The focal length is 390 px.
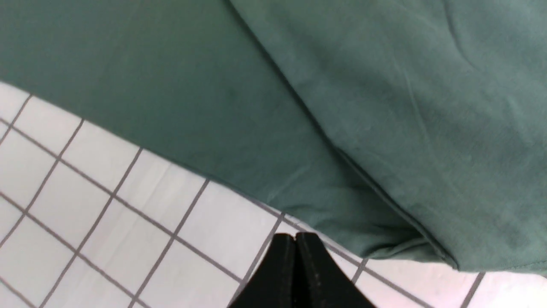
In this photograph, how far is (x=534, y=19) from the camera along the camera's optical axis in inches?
8.11

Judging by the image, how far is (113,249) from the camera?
9.50 inches

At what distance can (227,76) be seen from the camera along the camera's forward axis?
0.248 m

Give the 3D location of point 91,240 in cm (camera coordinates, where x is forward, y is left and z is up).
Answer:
(24.6, 12.0, -5.0)

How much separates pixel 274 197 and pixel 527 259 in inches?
5.02

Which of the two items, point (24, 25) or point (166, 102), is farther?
point (24, 25)

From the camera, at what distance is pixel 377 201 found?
20.8 centimetres

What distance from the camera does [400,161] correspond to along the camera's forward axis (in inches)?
8.06

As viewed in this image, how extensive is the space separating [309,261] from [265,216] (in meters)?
0.131

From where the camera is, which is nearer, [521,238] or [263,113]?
[521,238]

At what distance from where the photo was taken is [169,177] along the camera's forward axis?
244 mm

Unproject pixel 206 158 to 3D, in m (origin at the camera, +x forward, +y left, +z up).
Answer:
(0.239, 0.046, 0.002)

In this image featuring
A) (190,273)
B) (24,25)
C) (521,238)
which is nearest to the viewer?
(521,238)

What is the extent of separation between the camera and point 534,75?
200 mm

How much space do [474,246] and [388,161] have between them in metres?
0.057

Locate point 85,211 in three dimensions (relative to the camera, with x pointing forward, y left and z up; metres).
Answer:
(0.252, 0.127, -0.033)

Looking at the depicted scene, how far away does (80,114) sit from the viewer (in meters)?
0.270

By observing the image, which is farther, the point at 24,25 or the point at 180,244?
the point at 24,25

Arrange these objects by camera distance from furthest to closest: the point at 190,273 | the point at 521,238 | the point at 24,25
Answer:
the point at 24,25
the point at 190,273
the point at 521,238

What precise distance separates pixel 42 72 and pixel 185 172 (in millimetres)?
146

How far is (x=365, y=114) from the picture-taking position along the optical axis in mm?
218

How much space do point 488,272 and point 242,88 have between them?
0.557 ft

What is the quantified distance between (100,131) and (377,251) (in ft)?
0.640
